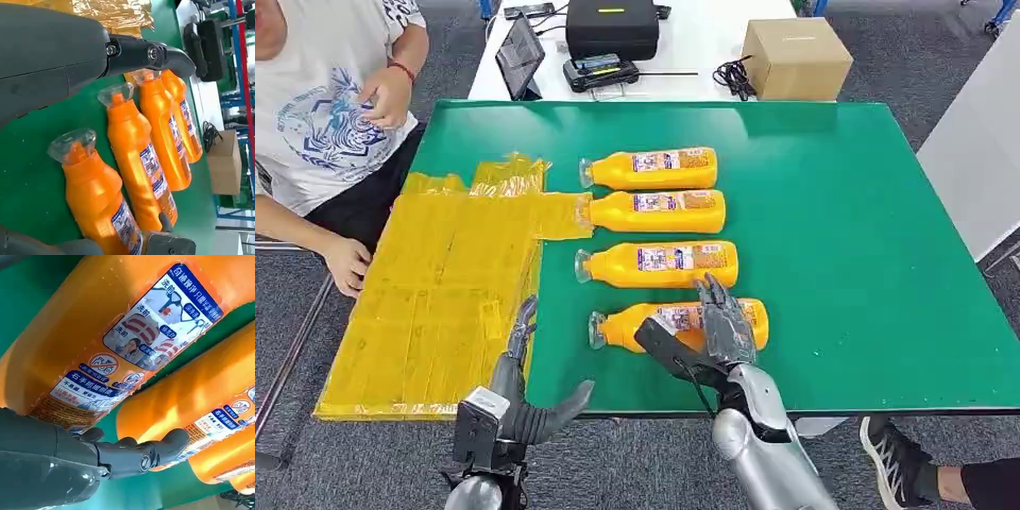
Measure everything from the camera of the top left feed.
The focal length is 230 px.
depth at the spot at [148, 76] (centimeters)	43.6
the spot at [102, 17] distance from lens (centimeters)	37.6
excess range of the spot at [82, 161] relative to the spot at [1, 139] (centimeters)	3.6
